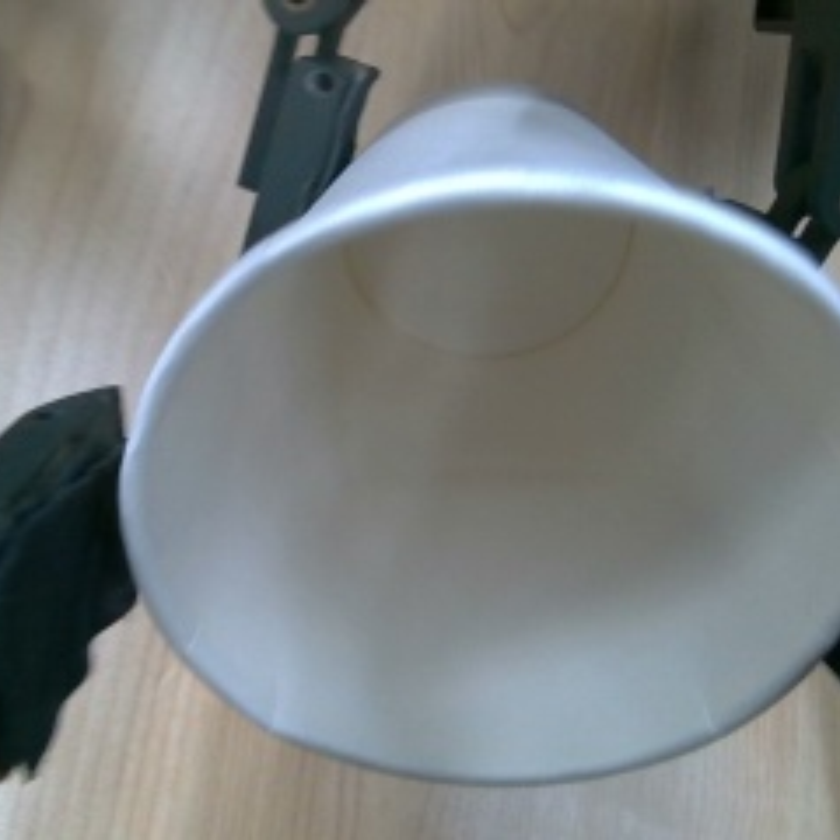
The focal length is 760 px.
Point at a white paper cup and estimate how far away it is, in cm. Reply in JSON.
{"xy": [516, 474], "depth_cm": 12.7}
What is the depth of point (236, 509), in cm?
9.4
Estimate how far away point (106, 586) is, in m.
0.083
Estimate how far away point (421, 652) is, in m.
0.096
